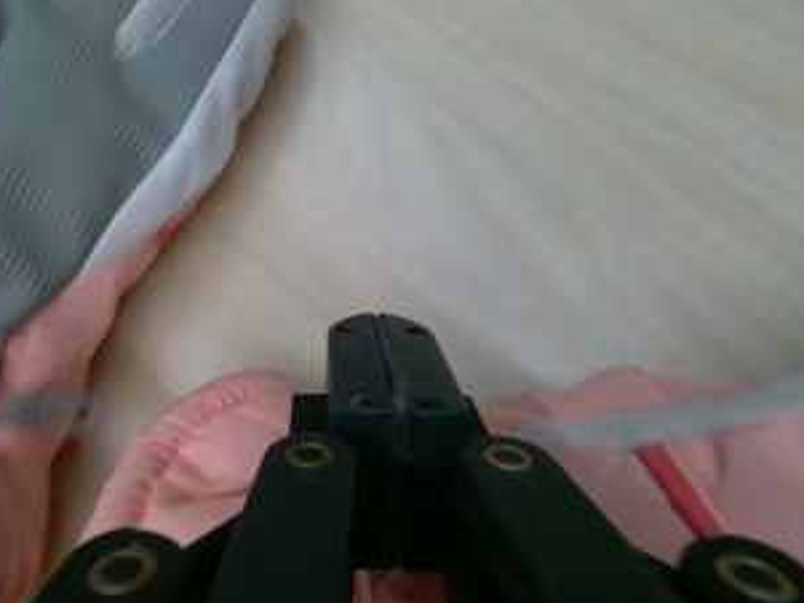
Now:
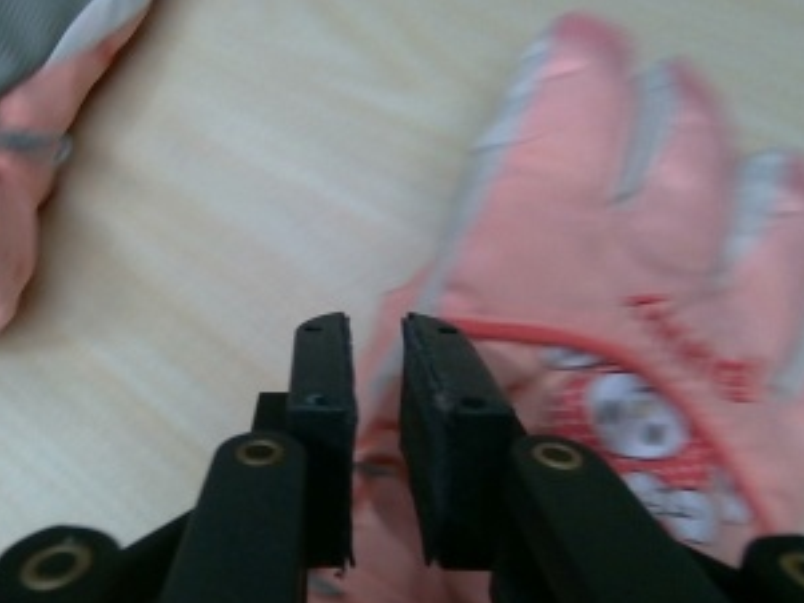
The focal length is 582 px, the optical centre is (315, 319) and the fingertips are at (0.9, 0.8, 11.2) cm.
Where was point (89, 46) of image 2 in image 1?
[142, 237]
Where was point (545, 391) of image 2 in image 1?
out of view
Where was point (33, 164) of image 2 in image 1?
[46, 429]
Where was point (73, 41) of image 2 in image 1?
[119, 236]
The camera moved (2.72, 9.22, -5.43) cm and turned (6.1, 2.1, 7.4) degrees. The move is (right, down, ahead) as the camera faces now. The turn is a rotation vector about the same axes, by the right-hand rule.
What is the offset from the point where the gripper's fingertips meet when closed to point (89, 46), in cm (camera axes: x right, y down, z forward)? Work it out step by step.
Same point in image 1: (142, 237)
Lens distortion: small
Corrected for the turn = (142, 237) rotated by (-6.1, -2.1, -7.4) degrees = (115, 323)
Disparity in y = 323 - 46 = 277 px
Pixels from centre = 323 - 319 = 4 px
Depth = (focal length * move down - pixels from centre * move ahead) / disparity = (582 * 9.22 - 4 * (-5.43)) / 277 = (5366.04 - (-21.72)) / 277 = 5387.76 / 277 = 19.5 cm
Right of the camera = (x - centre x) * depth / focal length = (89 - 315) * 19.5 / 582 = -7.6 cm
Down from the camera = (y - centre y) * depth / focal length = (46 - 319) * 19.5 / 582 = -9.1 cm
From the fingertips = (right, down, depth) - fingertips = (-7.6, -9.1, 19.5) - (0.9, 0.8, 11.2) = (-8.5, -9.9, 8.3) cm
Between the fingers? no
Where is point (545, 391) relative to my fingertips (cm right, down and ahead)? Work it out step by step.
Same point in image 1: out of view, so can't triangulate
Depth by eye ≈ 11.3 cm
Right of the camera = (x - centre x) * depth / focal length = (545 - 315) * 11.3 / 582 = 4.5 cm
Down from the camera = (y - centre y) * depth / focal length = (391 - 319) * 11.3 / 582 = 1.4 cm
From the fingertips = (right, down, depth) - fingertips = (4.5, 1.4, 11.3) - (0.9, 0.8, 11.2) = (3.6, 0.6, 0.1) cm
Between the fingers? maybe
